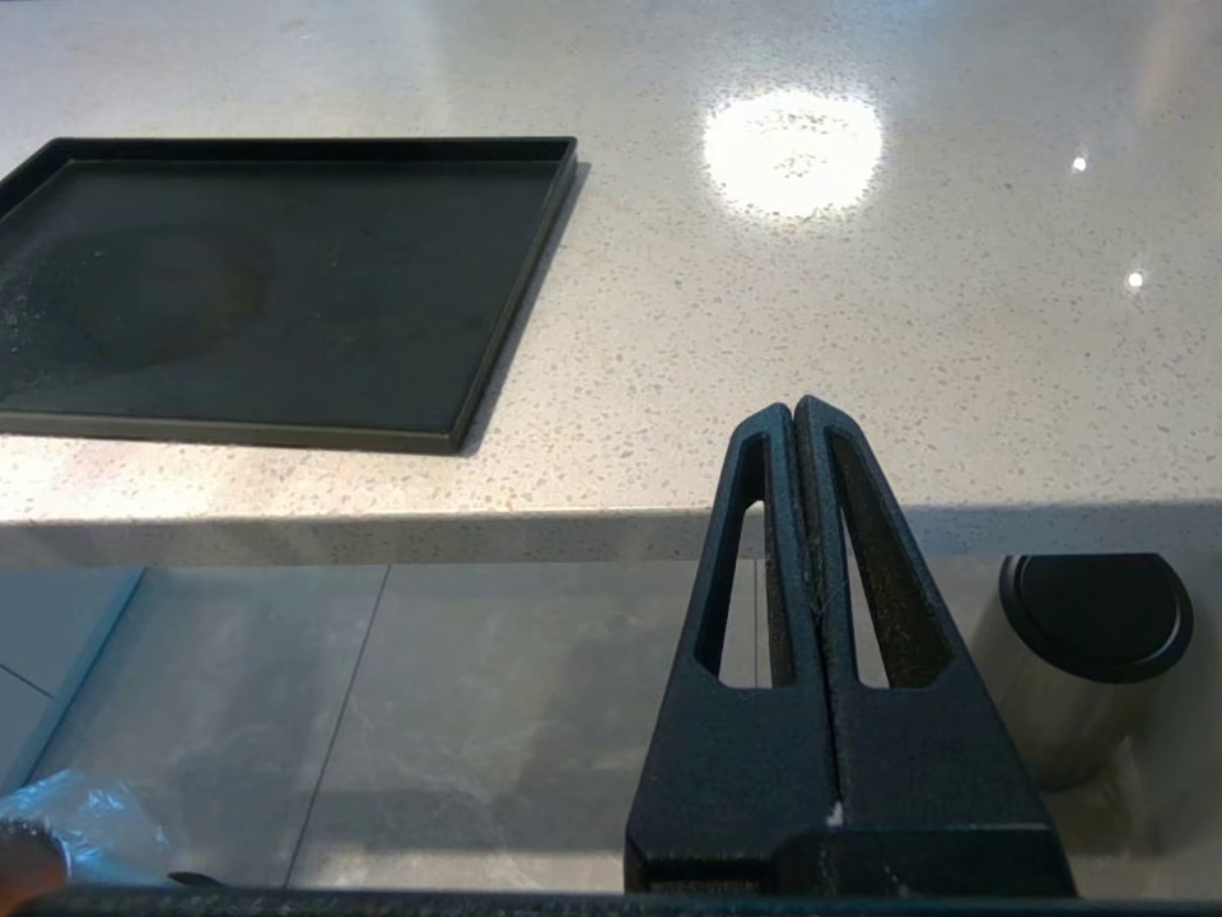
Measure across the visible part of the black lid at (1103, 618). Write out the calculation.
True size ≈ 17.9 cm
Edges: (1008, 618), (1192, 618)
Size in the image = 1192 − 1008 = 184 px
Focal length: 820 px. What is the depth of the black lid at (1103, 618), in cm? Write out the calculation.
Depth = focal length × true size / size in the image = 820 × 17.9 / 184 = 79.8 cm
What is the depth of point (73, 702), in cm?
108.3
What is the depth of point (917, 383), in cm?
35.6
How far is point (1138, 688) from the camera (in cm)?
79.1
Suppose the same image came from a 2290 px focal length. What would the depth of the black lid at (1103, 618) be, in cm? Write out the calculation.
Depth = focal length × true size / size in the image = 2290 × 17.9 / 184 = 222.8 cm
